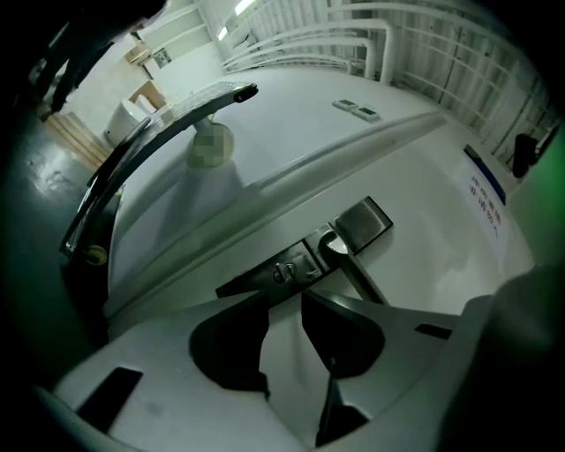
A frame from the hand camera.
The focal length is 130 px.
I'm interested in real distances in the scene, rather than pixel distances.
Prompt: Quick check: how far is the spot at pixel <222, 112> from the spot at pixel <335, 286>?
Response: Approx. 1.019 m.

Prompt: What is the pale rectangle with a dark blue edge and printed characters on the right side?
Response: It is a printed label or sign.

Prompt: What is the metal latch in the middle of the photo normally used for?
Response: keeping a door or lid closed

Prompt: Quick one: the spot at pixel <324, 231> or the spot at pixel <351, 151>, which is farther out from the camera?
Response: The spot at pixel <351, 151>.

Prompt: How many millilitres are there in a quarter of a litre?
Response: There are 250 millilitres in a quarter of a litre.

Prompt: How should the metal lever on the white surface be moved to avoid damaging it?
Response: grip it firmly, move it without forcing

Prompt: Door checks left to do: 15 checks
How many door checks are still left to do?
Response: There are 15 checks left to do.

